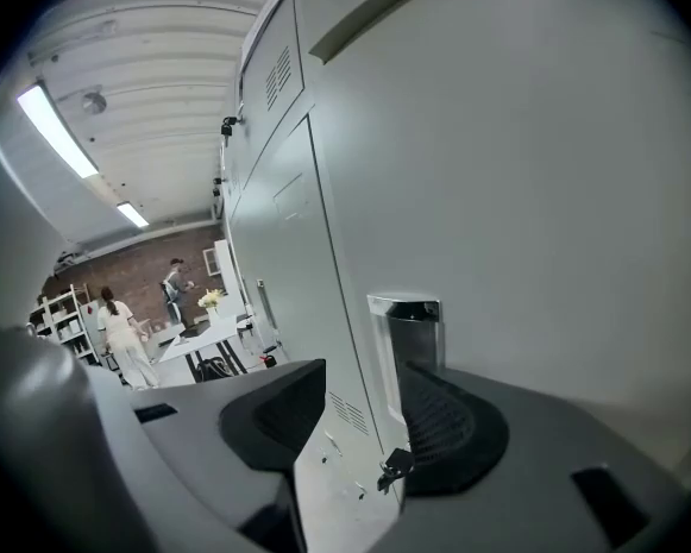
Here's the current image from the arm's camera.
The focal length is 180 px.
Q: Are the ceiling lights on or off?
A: Switched on
Q: Which is nearer in depth, pixel x=357, y=394 or pixel x=410, y=262?
A: pixel x=410, y=262
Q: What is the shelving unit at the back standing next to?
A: It is next to a person with a long ponytail dressed in light clothes.
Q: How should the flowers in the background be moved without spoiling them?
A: Hold them from below and keep them upright so the blooms don't get crushed.
Q: Not the pixel distance, the real one: how far is the chrome recessed handle at x=407, y=339 from pixel x=438, y=244? Give it in centimeters.
A: approximately 5.9 cm
